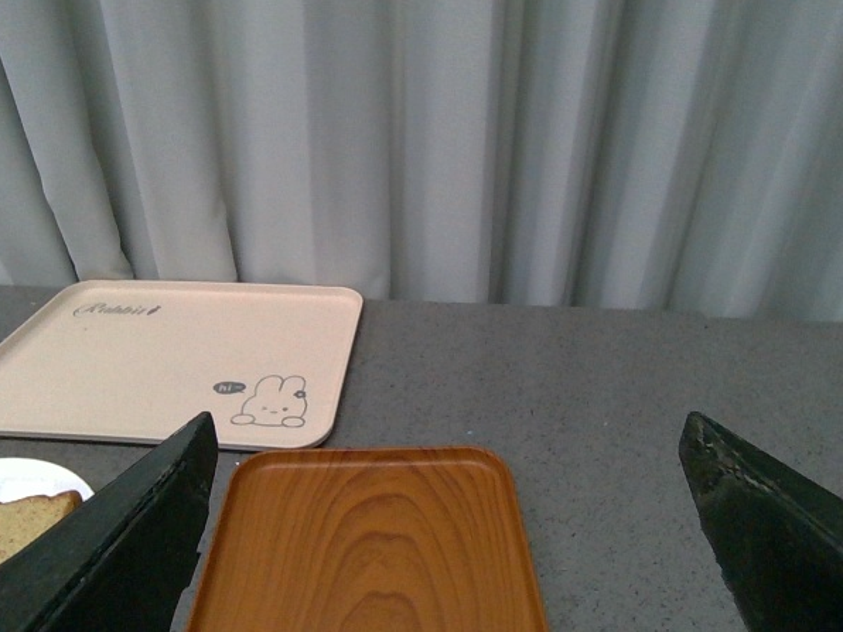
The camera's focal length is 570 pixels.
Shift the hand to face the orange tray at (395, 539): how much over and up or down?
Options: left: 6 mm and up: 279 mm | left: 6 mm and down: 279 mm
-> left: 6 mm and down: 279 mm
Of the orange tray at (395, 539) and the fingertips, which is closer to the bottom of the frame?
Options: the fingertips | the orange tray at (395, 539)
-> the orange tray at (395, 539)
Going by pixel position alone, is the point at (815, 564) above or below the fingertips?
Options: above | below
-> below
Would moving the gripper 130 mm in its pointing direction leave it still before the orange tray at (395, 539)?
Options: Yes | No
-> Yes
